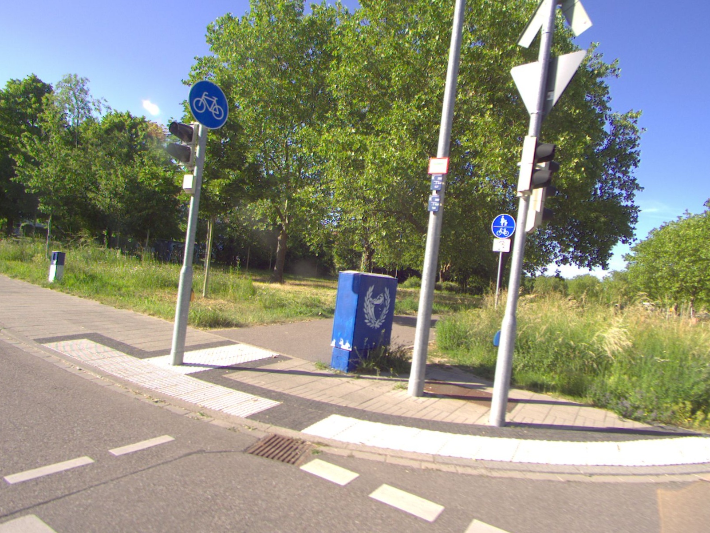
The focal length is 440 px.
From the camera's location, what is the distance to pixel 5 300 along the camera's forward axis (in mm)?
9190

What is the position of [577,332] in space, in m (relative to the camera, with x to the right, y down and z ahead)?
(4.12, 1.18, 8.09)

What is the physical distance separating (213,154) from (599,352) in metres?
9.88

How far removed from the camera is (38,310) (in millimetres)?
8516

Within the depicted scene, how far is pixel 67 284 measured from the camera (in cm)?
1186

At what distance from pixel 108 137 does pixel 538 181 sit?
4166cm

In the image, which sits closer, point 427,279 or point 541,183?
point 541,183

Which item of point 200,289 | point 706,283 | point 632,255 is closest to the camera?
point 200,289

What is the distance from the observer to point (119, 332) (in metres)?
7.53

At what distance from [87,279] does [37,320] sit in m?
5.29

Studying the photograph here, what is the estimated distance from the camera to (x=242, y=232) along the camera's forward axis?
33.5 m

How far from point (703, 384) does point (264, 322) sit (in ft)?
25.0

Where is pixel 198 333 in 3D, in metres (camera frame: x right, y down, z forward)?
(-2.85, 1.18, 7.94)

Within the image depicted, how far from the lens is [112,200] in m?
28.5

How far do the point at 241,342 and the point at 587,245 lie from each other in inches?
772

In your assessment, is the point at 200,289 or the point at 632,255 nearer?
the point at 200,289

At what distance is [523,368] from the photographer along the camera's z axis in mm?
7251

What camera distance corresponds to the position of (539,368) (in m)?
7.37

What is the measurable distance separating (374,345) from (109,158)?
31334 mm

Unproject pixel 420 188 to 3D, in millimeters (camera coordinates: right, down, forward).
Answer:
(2107, -2407, 14174)

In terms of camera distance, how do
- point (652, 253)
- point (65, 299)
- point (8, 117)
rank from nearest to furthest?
point (65, 299) < point (8, 117) < point (652, 253)

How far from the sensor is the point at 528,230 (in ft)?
15.7

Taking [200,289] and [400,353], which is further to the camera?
[200,289]
